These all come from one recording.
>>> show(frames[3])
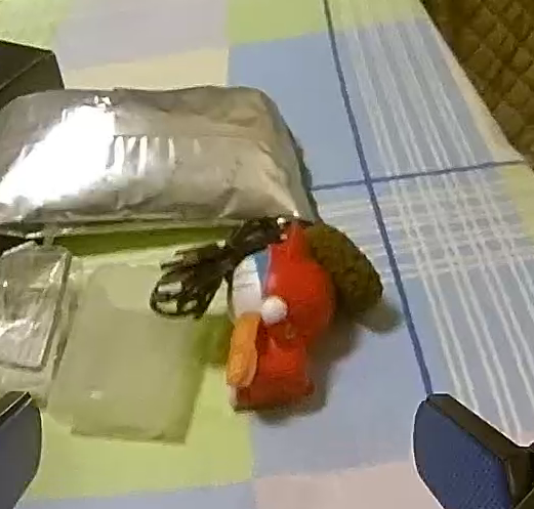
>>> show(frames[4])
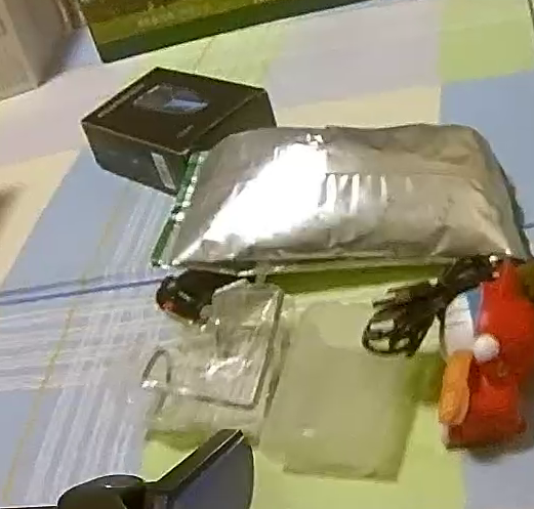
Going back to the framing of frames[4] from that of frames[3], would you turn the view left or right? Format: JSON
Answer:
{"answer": "left"}
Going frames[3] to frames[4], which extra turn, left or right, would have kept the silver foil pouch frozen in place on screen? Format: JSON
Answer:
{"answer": "right"}
